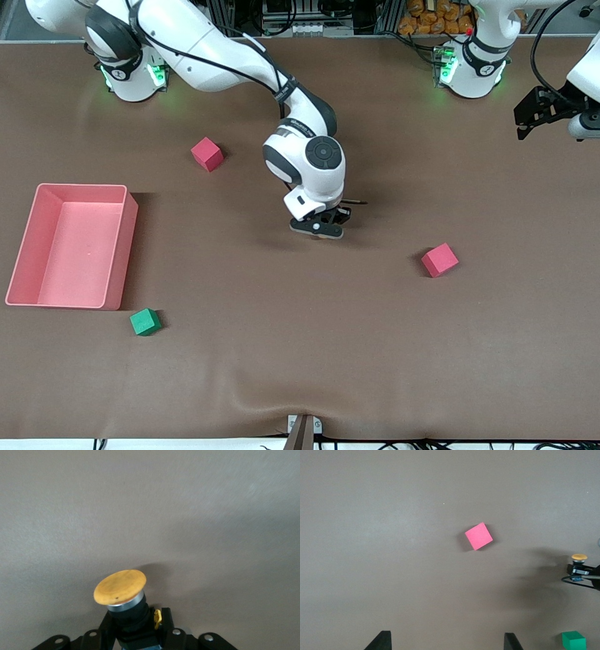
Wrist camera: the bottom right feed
Input: how far forward must the claw go to be level with the button at x=580, y=556
(in cm) Round it. Spell it out.
Output: thirty-one centimetres
Input: Give the lateral move that would center the gripper on the button at x=580, y=556. (in cm) Round it. Spell it out.
Output: right thirty-one centimetres
Input: In the picture from the camera on the wrist, what's the up/down difference between the button at x=580, y=556 and the gripper's direction line? (in cm) Round it. Spell it out.
Output: up seven centimetres
